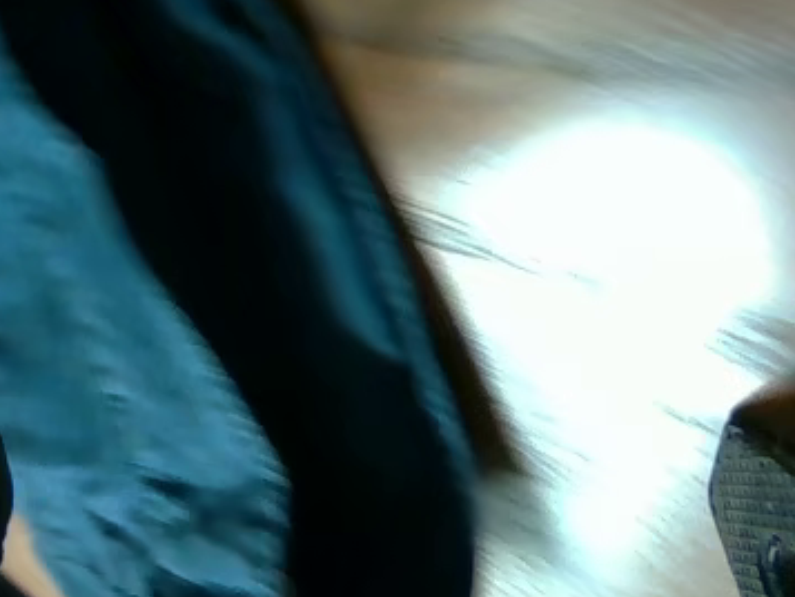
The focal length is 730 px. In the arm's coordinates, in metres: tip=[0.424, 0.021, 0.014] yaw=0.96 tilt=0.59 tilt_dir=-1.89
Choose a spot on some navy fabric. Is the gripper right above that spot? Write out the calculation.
Navy fabric: pixel (87, 99)
Where the gripper would land: (462, 345)
Offset right in the picture ≈ -0.061 m
Offset up in the picture ≈ 0.034 m
Picture right, in the arm's axes = (cos(yaw), sin(yaw)) = (cos(0.96), sin(0.96)) = (0.574, 0.819)
Picture up, in the arm's axes = (-sin(yaw), cos(yaw)) = (-0.819, 0.574)
Move = offset right * picture right + offset up * picture up = -0.061 * (0.574, 0.819) + 0.034 * (-0.819, 0.574) = (-0.063, -0.030) m
Target = tip + move = (0.424, 0.021) + (-0.063, -0.030) = (0.361, -0.009) m
Distance to move = sqrt((-0.063)^2 + (-0.030)^2) = 0.070 m
Lined up (within 0.02 m)? 0.070 >= 0.02, so no
